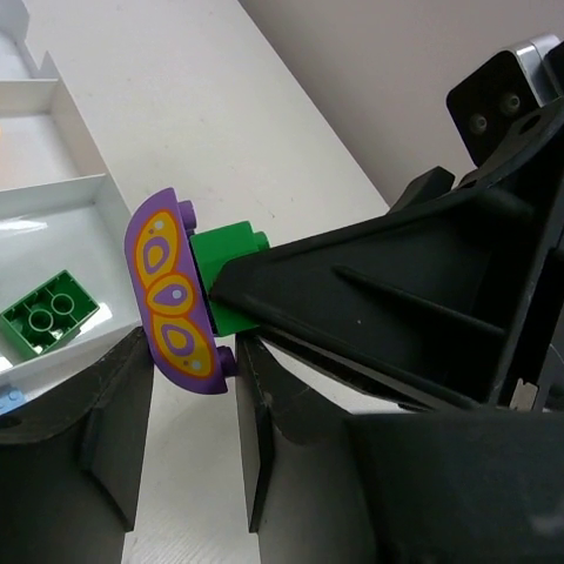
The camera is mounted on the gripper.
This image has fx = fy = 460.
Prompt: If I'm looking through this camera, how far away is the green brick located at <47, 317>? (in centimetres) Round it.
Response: approx. 26 centimetres

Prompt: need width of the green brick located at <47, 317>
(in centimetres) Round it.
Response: approx. 3 centimetres

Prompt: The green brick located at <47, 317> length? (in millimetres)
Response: approx. 50 millimetres

